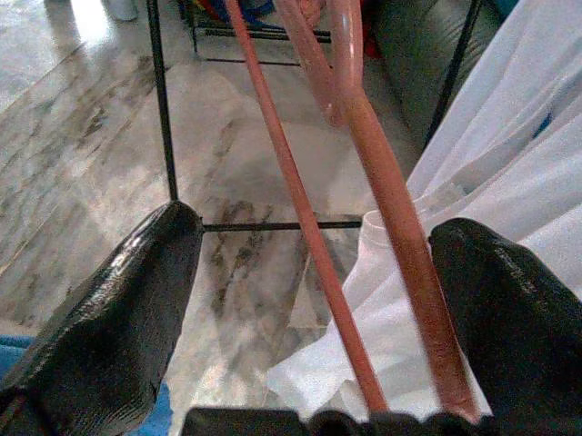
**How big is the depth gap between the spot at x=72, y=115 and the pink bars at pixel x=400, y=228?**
886 millimeters.

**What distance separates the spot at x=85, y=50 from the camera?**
1114 millimeters.

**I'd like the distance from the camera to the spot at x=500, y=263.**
73 millimeters.

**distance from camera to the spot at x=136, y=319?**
64 millimeters.

